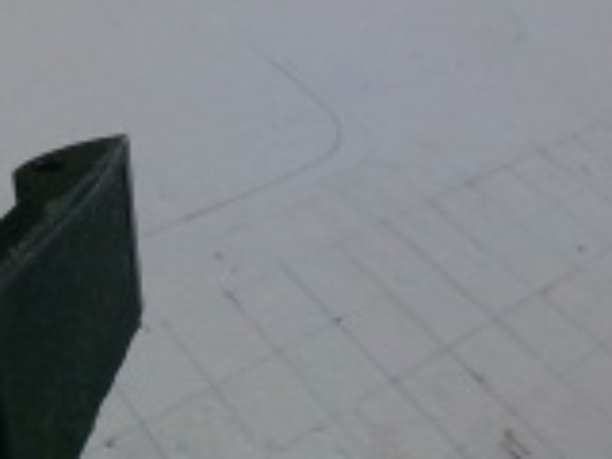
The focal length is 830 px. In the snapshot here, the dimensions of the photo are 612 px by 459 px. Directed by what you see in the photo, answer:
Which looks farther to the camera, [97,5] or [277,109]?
[97,5]

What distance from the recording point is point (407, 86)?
12.89 inches

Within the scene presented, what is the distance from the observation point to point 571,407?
0.716ft

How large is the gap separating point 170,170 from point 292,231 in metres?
0.05

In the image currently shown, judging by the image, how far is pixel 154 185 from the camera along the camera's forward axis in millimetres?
265

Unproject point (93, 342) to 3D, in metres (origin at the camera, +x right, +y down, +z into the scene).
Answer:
(-0.022, 0.012, 0.091)

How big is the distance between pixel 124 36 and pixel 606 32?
22.6 centimetres

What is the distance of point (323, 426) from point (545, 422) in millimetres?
57

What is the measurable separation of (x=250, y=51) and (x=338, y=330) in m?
0.15

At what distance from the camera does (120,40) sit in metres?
0.33

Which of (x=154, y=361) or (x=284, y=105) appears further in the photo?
(x=284, y=105)

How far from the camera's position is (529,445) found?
0.21 m

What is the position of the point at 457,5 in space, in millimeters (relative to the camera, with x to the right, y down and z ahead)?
(73, -108, 389)

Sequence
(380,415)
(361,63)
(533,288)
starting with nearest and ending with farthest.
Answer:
(380,415) < (533,288) < (361,63)

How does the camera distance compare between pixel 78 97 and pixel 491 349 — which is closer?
pixel 491 349

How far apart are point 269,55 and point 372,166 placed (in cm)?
7.8

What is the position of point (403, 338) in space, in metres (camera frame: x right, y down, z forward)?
(0.027, 0.029, 0.229)

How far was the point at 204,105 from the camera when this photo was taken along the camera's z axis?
30.2 centimetres

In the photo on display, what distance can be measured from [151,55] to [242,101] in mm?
46

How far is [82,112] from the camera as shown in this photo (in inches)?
11.37

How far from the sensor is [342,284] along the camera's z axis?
0.24m

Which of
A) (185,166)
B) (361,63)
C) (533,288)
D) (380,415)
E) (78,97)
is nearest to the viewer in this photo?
(380,415)

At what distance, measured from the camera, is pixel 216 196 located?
264 mm
